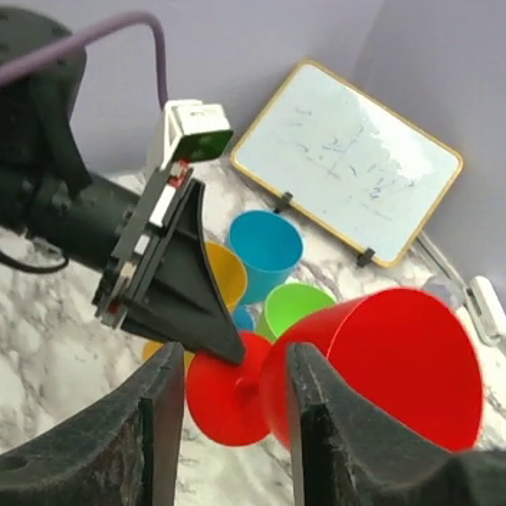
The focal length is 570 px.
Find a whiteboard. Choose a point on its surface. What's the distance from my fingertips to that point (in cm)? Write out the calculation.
Where the fingertips would meet: pixel (235, 351), depth ≈ 14.9 cm
Whiteboard: pixel (368, 177), depth ≈ 84.9 cm
Forward = object depth - fingertip depth = 84.9 - 14.9 = 70.0 cm
Right of the fingertips ≈ 16.8 cm
Down from the fingertips ≈ -17.4 cm
Distance = sqrt(forward^2 + right^2 + down^2) = sqrt(70.0^2 + 16.8^2 + (-17.4)^2) = 74.1 cm
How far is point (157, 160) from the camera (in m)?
0.371
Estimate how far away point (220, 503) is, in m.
0.579
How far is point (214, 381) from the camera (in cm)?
35.8
